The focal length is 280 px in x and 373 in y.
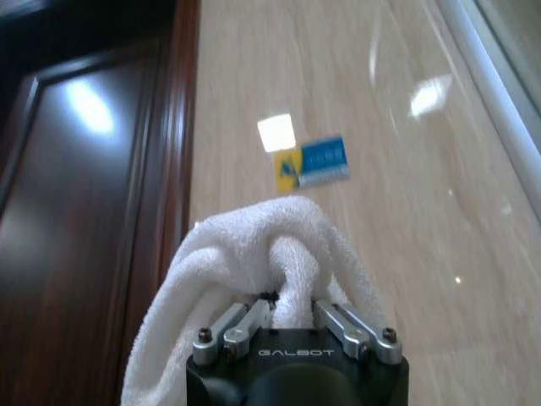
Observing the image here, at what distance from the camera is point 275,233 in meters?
0.179

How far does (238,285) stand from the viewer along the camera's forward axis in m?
0.182

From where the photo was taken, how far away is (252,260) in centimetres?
17.9

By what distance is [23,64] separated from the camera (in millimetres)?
805

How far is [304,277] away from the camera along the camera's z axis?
6.68 inches

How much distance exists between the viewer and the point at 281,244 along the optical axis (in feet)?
0.585
